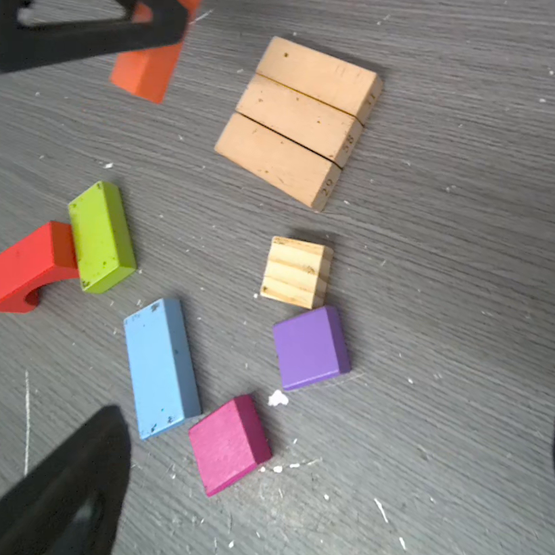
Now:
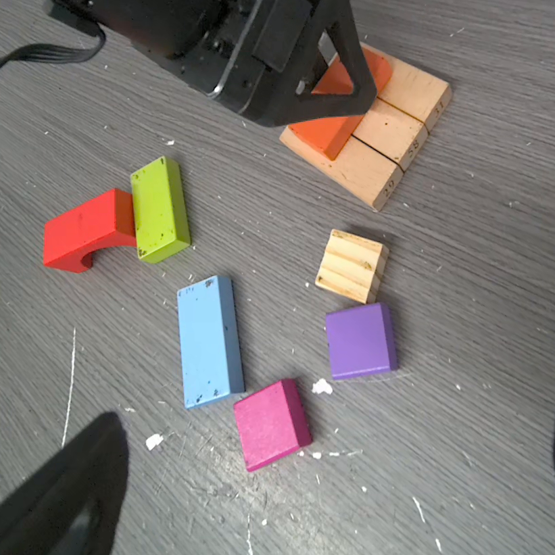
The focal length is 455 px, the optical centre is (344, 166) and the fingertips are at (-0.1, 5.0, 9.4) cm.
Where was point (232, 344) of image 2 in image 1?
[184, 366]
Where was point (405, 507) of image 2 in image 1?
[367, 509]
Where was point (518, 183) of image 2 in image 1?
[453, 167]
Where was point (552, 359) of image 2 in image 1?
[498, 341]
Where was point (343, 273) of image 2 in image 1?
[287, 280]
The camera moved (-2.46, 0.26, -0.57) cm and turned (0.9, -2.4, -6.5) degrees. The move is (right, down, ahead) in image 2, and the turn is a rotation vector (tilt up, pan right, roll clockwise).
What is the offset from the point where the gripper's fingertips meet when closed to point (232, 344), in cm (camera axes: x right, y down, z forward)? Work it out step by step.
Same point in image 1: (184, 366)
Lens distortion: small
Corrected for the turn = (184, 366) rotated by (-0.9, 2.4, 6.5) degrees = (182, 353)
Disparity in x = 182 − 232 = -50 px
Pixels from centre = 182 − 344 = -162 px
Depth = (focal length × move right − pixels from centre × move ahead) / disparity = (455 × (-2.46) − (-162) × (-0.57)) / (-50) = (-1119.3 − 92.34) / (-50) = -1211.64 / (-50) = 24.2 cm
Right of the camera ≈ -5.9 cm
Down from the camera ≈ 8.8 cm
Offset = (right, down, depth) − fingertips = (-5.9, 8.8, 24.2) − (-0.1, 5.0, 9.4) = (-5.8, 3.8, 14.8) cm
Is that point where the fingertips would close? no
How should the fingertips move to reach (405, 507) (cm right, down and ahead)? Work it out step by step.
Same point in image 1: (367, 509)
Lens distortion: small
Corrected for the turn = (367, 509) rotated by (-0.9, 2.4, 6.5) degrees = (347, 522)
Disparity in x = 347 − 405 = -58 px
Pixels from centre = 347 − 344 = 3 px
Depth = (focal length × move right − pixels from centre × move ahead) / disparity = (455 × (-2.46) − 3 × (-0.57)) / (-58) = (-1119.3 − (-1.71)) / (-58) = -1117.59 / (-58) = 19.3 cm
Right of the camera ≈ 2.6 cm
Down from the camera ≈ 13.5 cm
Offset = (right, down, depth) − fingertips = (2.6, 13.5, 19.3) − (-0.1, 5.0, 9.4) = (2.7, 8.5, 9.9) cm
Is that point where the fingertips would close? no
